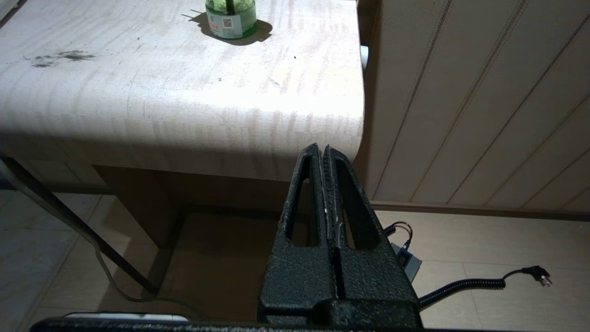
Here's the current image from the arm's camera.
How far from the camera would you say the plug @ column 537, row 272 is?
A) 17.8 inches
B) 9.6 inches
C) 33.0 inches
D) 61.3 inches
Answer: C)
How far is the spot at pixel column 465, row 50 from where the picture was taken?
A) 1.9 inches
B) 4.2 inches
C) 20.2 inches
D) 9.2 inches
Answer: C)
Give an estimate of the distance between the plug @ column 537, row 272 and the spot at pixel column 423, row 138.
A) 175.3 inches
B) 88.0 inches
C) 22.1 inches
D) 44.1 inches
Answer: C)
